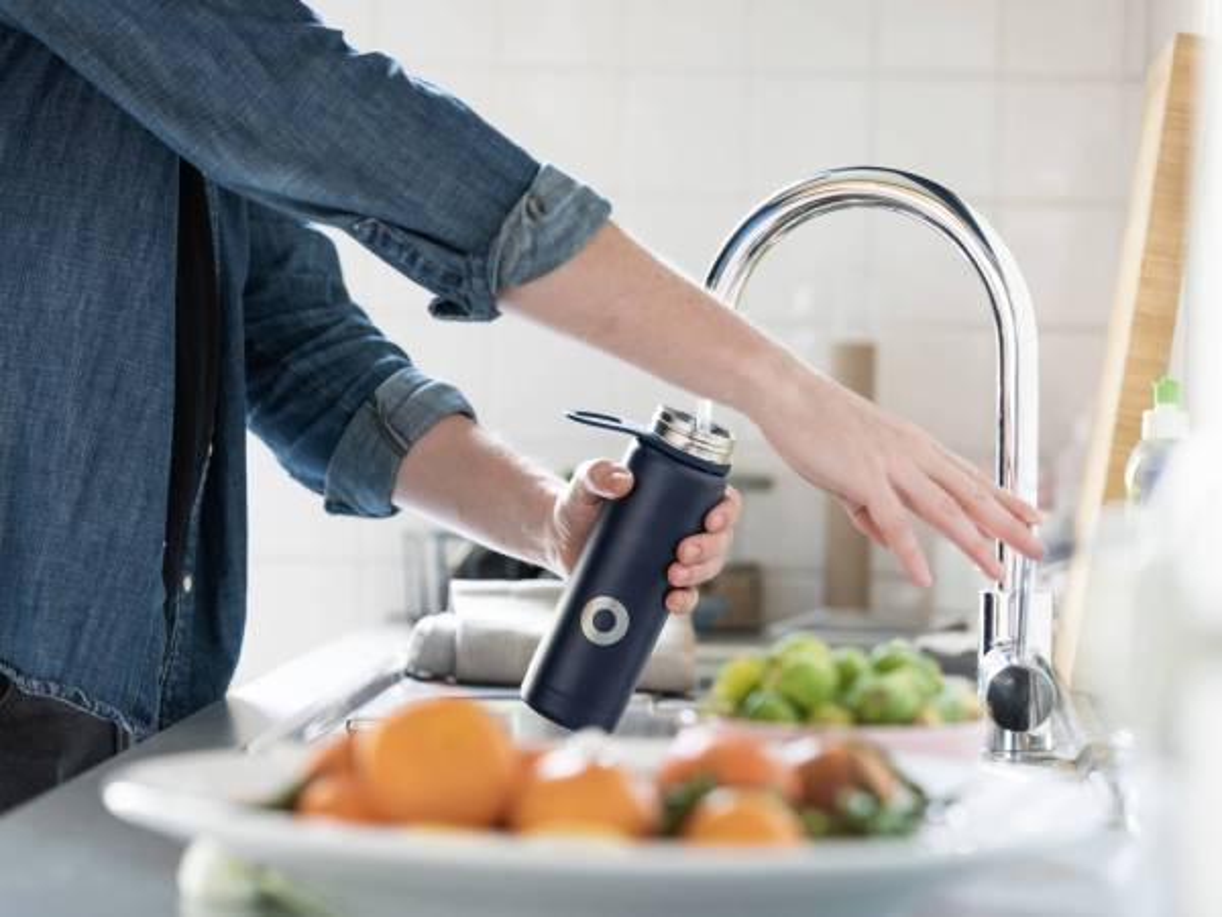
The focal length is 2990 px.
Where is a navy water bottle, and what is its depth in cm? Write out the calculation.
Location: (628, 571)
Endpoints: (563, 722), (689, 416)
Span in the image = sqrt((689 - 563)**2 + (722 - 416)**2) = 331 px
Actual span ~ 22.4 cm
Distance = focal length * actual span / span in the image = 2990 * 22.4 / 331 = 202.3 cm
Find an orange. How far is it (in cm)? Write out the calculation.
Location: (438, 763)
Endpoints: (357, 757), (512, 769)
Span in the image = sqrt((512 - 357)**2 + (769 - 757)**2) = 155 px
Actual span ~ 7.6 cm
Distance = focal length * actual span / span in the image = 2990 * 7.6 / 155 = 146.6 cm
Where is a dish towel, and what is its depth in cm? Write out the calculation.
Location: (516, 632)
Endpoints: (412, 628), (695, 653)
Span in the image = sqrt((695 - 412)**2 + (653 - 628)**2) = 284 px
Actual span ~ 25.8 cm
Distance = focal length * actual span / span in the image = 2990 * 25.8 / 284 = 271.6 cm
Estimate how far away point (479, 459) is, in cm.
245.5
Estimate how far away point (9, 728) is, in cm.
218.2
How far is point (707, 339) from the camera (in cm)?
190.0
